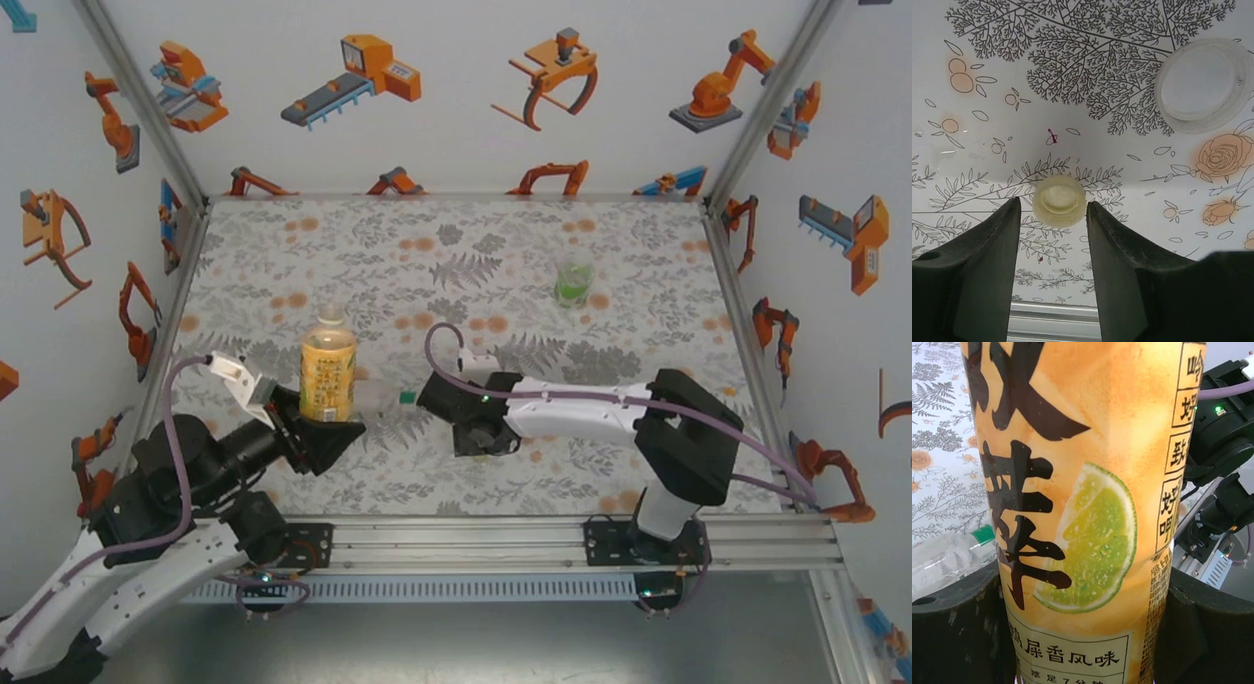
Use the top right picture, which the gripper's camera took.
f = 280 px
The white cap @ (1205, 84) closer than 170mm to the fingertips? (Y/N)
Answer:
Y
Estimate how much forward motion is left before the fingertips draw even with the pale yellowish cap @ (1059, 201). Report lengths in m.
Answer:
Approximately 0.010m
